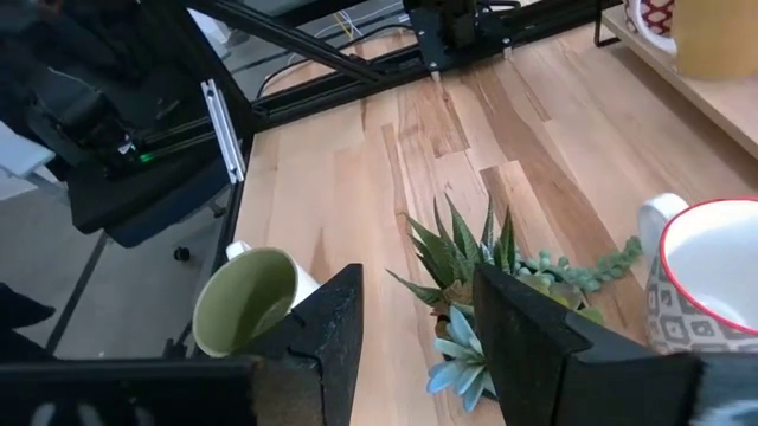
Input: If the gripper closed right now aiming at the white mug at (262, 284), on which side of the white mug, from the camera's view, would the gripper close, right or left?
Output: right
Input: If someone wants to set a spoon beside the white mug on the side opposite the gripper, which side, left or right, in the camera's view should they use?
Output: left
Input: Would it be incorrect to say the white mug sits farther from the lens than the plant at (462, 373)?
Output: no
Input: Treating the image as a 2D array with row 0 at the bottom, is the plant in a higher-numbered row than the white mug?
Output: no
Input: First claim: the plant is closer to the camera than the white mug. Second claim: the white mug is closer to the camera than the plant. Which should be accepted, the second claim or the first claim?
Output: the first claim
